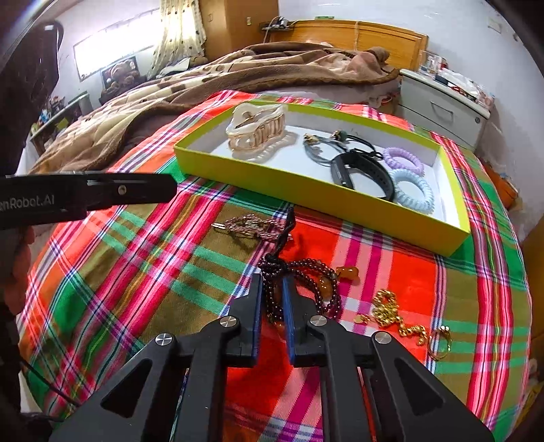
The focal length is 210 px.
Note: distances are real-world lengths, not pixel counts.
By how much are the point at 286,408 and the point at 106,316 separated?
0.457 feet

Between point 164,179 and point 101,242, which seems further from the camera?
point 101,242

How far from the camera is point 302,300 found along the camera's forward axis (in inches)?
3.61

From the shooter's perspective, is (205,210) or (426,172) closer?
(205,210)

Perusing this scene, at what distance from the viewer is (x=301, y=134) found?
0.798 feet

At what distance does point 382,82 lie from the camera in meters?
0.54

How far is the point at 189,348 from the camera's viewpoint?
2.43 inches

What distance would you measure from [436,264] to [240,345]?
0.499 ft

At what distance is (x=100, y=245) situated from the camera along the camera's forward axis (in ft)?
0.50

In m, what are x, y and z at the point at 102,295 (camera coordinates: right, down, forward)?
(-0.136, 0.054, 0.122)

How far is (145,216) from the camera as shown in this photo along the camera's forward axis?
0.565 feet

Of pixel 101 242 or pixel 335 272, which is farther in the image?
pixel 101 242

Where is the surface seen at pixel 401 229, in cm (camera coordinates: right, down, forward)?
(9.6, 0.1, 13.2)

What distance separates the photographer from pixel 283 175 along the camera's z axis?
0.15 meters

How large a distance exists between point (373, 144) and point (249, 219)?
0.19 metres

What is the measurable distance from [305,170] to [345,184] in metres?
0.05

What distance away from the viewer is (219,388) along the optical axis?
0.04 metres

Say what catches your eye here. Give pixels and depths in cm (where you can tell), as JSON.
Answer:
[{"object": "dark bead necklace", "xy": [306, 278]}, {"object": "gold chain", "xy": [394, 312]}, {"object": "lilac coil tie", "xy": [403, 160]}, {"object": "black wristband", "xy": [367, 170], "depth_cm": 18.2}, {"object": "pale blue coil tie", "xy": [411, 190]}, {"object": "beaded hair clip", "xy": [248, 225], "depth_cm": 15.3}]
